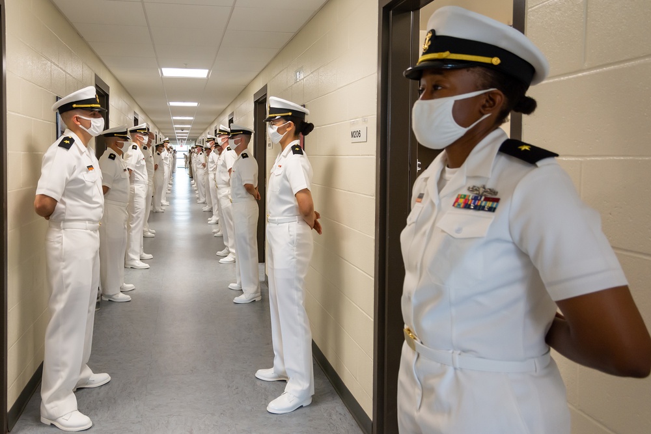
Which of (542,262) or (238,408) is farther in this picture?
(238,408)

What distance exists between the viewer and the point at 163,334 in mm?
4711

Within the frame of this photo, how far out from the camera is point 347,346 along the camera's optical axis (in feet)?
11.5

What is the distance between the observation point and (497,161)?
4.08 ft

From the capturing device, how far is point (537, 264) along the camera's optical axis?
3.55 ft

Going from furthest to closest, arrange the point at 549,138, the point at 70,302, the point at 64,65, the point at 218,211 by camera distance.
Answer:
the point at 218,211 > the point at 64,65 > the point at 70,302 > the point at 549,138

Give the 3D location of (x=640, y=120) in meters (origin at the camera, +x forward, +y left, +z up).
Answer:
(1.24, -0.71, 0.22)

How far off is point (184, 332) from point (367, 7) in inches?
124

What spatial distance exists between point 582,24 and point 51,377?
3.09 meters

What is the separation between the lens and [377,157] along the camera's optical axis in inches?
113

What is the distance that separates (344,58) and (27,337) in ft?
8.67

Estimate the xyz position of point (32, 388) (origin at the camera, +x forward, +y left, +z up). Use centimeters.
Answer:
(350, 188, -110)

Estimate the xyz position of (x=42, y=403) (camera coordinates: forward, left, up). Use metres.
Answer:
(3.07, 1.59, -1.05)

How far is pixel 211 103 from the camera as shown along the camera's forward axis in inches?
469

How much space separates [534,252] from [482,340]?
235 millimetres

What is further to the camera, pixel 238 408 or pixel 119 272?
pixel 119 272

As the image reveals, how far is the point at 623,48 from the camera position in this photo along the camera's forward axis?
1290mm

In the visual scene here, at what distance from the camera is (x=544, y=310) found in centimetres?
119

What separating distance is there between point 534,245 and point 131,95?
10462 millimetres

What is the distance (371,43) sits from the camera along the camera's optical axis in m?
2.97

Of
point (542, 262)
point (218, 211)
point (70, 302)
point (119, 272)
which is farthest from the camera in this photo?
point (218, 211)

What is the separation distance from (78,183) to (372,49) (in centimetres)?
181

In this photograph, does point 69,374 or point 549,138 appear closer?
point 549,138
